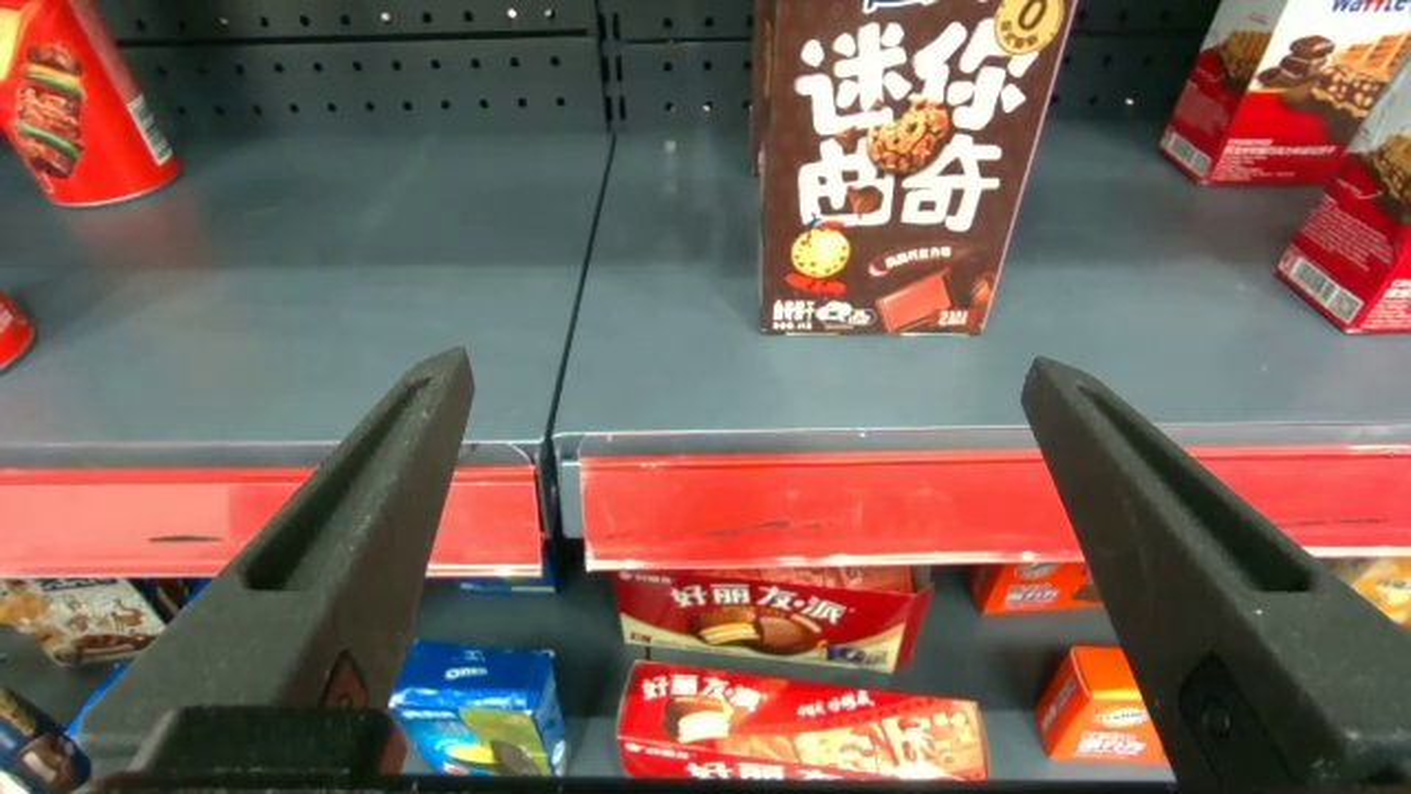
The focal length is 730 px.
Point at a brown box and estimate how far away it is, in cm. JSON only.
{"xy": [905, 164], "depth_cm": 25.0}
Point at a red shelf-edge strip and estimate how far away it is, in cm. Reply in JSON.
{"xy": [885, 497], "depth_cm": 25.1}
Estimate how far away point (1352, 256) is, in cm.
28.6
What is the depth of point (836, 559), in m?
0.259
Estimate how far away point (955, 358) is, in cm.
28.2
